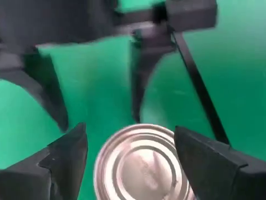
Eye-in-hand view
How much should the claw move across and up or down to aim at the tin at pixel <141, 166> in centimeters? Positive means left and down. -1, 6
